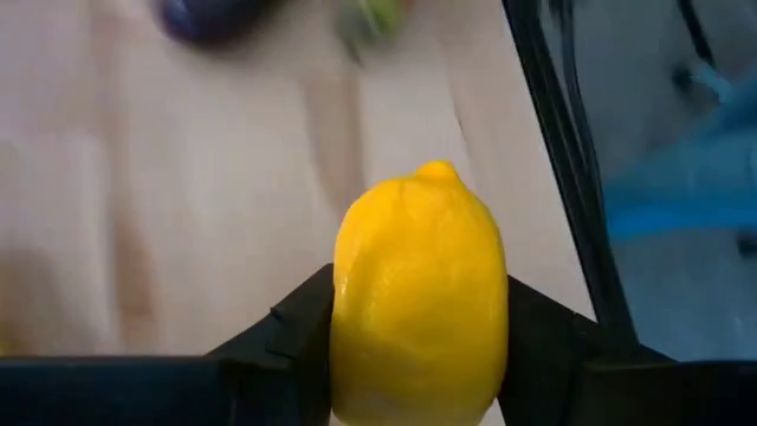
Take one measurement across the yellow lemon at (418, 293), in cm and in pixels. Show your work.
True size ~ 3.7 cm
Edges: (334, 293), (506, 293)
Size in the image = 506 - 334 = 172 px
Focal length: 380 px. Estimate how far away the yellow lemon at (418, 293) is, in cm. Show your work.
Depth = focal length * true size / size in the image = 380 * 3.7 / 172 = 8.2 cm
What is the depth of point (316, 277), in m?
0.094
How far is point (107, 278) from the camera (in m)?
0.163
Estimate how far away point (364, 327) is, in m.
0.077
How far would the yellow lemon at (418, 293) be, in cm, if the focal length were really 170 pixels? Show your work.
Depth = focal length * true size / size in the image = 170 * 3.7 / 172 = 3.7 cm
